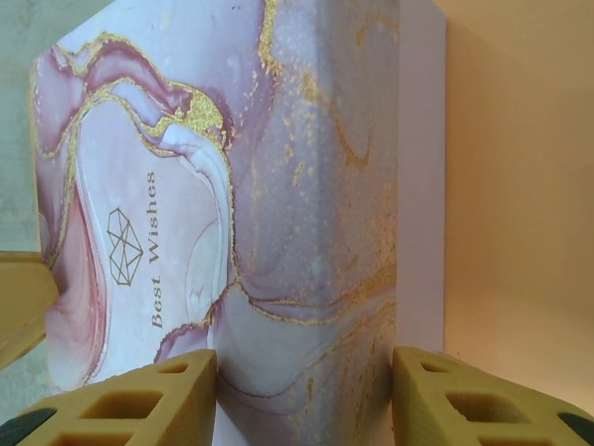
**I need the actual distance from the point at <397, 41> to the point at <206, 223>, not the on-screen one.**
~6.0 cm

**please estimate depth for the point at <336, 320>**
~7.2 cm

**Which of the point at <79, 12> and the point at <206, 223> is the camera farther from?**
The point at <79, 12>

**What's the camera's distance to the point at <538, 201>?**
~10.8 cm

**Could you estimate how far the point at <389, 285> is from the camera?**
~8.7 cm

